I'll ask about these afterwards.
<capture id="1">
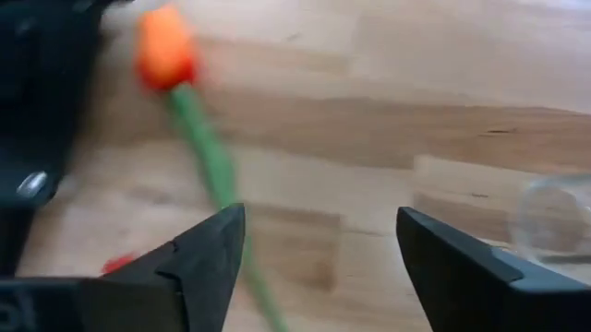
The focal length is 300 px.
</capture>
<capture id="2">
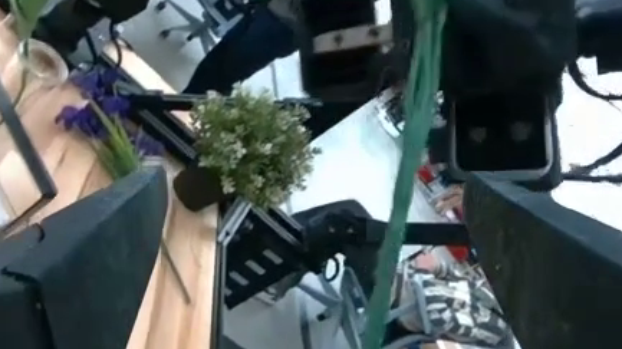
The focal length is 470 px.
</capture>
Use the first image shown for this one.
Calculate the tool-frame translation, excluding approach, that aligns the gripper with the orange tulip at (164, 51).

Just 0.084 metres to the left and 0.060 metres up.

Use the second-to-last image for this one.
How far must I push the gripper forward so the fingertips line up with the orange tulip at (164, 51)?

Roughly 0.081 metres ahead of the tips.

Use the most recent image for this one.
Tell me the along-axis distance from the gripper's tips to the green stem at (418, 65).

0.038 metres more.

